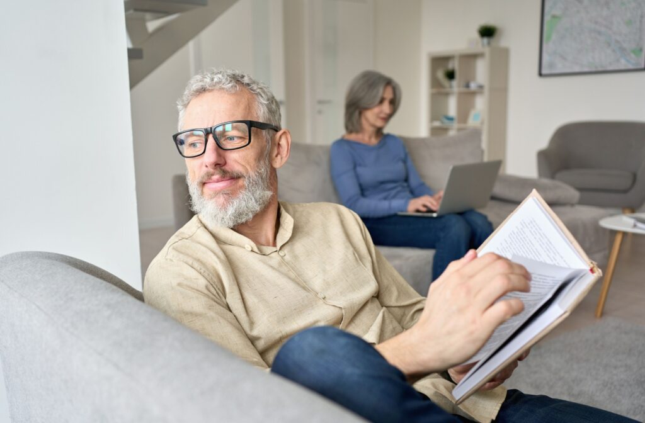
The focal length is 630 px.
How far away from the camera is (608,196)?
4.84m

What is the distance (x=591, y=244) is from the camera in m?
3.39

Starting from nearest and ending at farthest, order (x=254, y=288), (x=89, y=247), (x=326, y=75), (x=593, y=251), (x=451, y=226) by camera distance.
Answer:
(x=254, y=288), (x=89, y=247), (x=451, y=226), (x=593, y=251), (x=326, y=75)

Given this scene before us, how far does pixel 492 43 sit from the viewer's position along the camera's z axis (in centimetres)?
662

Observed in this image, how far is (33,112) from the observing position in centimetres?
138

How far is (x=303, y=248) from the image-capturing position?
137cm

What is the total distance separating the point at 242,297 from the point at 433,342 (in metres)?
0.47

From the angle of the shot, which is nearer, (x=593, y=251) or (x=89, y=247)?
(x=89, y=247)

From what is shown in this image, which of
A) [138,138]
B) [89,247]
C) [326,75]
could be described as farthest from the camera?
[326,75]

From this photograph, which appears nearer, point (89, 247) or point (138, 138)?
point (89, 247)

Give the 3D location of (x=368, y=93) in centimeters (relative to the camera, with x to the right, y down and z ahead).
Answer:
(23, -59, 313)

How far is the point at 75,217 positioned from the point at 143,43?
7.97 ft

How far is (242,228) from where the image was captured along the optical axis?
4.52 ft

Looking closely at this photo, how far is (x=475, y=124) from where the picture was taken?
6.63 meters

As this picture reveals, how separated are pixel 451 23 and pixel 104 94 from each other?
6.13 m

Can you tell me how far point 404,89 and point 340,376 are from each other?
678cm

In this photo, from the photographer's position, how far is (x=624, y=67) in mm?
5645

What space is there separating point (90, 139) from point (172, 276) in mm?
516

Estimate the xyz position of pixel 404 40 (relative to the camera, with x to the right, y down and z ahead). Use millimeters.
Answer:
(927, -1928, 7113)

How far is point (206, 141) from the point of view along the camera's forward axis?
4.25ft

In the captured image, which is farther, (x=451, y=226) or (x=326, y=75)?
(x=326, y=75)

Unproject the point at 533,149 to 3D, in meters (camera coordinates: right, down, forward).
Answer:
(2.15, -0.63, 6.45)

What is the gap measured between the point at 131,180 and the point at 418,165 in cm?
219
